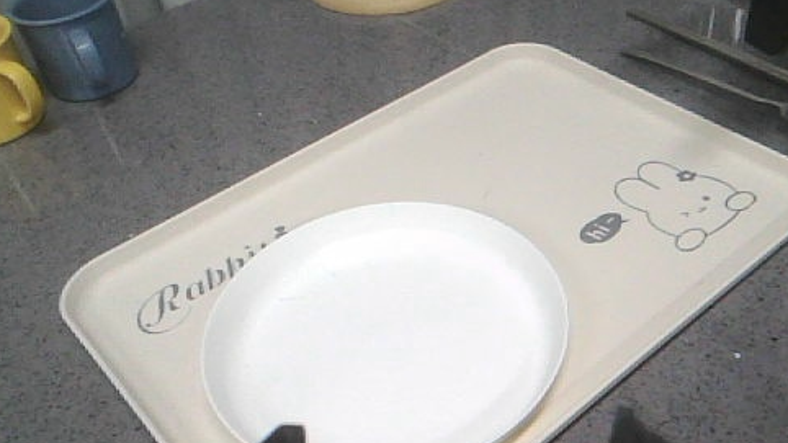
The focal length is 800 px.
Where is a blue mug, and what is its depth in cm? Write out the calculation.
Pixel: (67, 20)
Edges: (31, 51), (121, 24)
Size in the image = √((121 - 31)² + (51 - 24)²) = 94 px
True size ≈ 6.5 cm
Distance = focal length × true size / size in the image = 800 × 6.5 / 94 = 55.3 cm
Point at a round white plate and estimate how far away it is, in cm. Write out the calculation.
Pixel: (398, 327)
Edges: (203, 343), (566, 343)
Size in the image = 566 - 203 = 363 px
True size ≈ 18.0 cm
Distance = focal length × true size / size in the image = 800 × 18.0 / 363 = 39.7 cm
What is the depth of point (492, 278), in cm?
43.5
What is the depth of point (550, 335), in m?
0.40
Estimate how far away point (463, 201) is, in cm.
49.2
